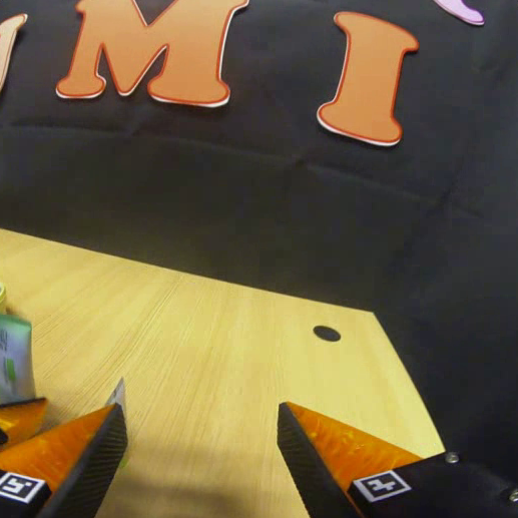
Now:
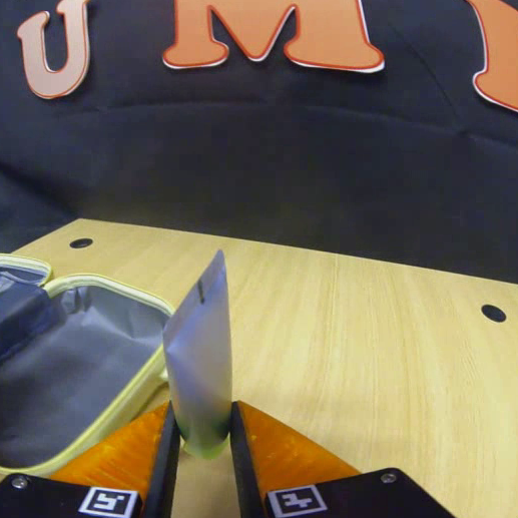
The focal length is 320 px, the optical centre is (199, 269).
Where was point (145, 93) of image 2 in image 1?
[38, 116]
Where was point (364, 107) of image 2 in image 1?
[205, 138]
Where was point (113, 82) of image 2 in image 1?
[17, 103]
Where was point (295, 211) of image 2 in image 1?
[141, 229]
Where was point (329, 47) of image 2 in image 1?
[185, 83]
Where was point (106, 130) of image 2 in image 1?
[4, 145]
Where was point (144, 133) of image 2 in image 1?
[31, 151]
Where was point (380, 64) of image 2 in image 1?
[224, 99]
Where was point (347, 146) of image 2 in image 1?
[188, 172]
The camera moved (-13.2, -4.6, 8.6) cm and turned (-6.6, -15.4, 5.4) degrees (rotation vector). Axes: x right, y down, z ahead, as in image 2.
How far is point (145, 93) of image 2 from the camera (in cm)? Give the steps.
In image 1: (38, 116)
Lens distortion: too large to triangulate
Depth ≈ 49.7 cm
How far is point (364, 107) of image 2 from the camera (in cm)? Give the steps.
In image 1: (205, 138)
Lens distortion: too large to triangulate
Depth ≈ 38.1 cm
